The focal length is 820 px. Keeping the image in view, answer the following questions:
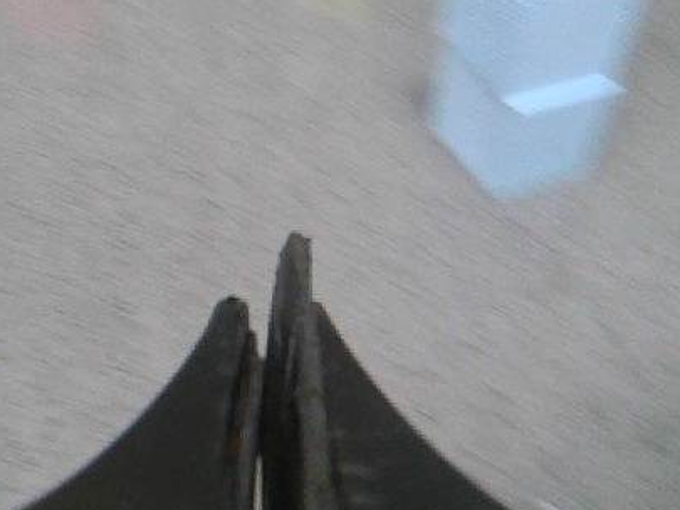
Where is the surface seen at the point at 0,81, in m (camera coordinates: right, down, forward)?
(-0.197, -0.100, 0.460)

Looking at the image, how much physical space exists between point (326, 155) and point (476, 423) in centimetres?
16.6

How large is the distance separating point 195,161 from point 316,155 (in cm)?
6.5

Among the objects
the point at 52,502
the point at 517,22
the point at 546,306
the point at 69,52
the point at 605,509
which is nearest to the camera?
the point at 52,502

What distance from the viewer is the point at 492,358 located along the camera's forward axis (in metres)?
0.365

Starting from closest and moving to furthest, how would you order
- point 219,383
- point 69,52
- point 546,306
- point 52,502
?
point 52,502, point 219,383, point 546,306, point 69,52

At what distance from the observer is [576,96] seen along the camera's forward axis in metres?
0.399

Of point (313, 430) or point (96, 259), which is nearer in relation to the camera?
point (313, 430)

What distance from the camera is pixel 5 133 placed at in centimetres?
43.2

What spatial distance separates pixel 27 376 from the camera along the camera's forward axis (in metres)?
0.338

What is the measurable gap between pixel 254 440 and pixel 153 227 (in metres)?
0.310

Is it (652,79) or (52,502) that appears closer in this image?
(52,502)

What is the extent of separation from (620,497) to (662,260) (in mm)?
129

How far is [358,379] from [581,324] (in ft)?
1.004

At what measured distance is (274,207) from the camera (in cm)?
41.2

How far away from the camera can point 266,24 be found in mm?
519

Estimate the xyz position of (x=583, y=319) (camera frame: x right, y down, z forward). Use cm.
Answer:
(10.8, 2.8, 38.4)

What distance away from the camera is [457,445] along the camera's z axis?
337 millimetres

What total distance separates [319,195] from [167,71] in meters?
0.136

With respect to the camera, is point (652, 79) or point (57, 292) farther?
point (652, 79)

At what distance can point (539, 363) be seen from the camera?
0.366 meters

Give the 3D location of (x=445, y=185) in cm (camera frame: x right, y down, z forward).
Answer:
(5.5, -3.6, 43.3)

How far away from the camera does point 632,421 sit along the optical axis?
351mm
